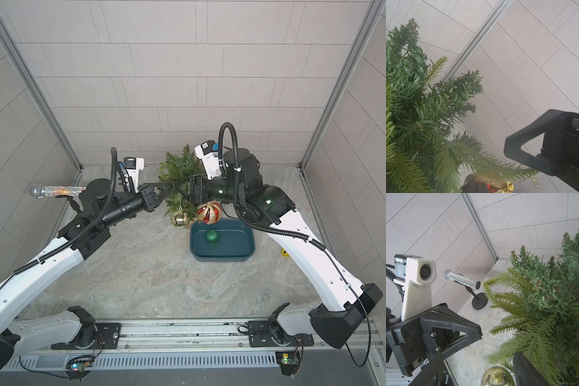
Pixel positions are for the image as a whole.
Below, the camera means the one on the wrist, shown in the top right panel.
From the lens, the spot at pixel 552,40 is about 0.645 meters away.
From the lens, the spot at pixel 513,68 is about 0.716 meters away.
From the lens, the spot at pixel 429,137 is about 0.154 meters away.
From the lens, the spot at pixel 523,37 is about 0.689 meters away.
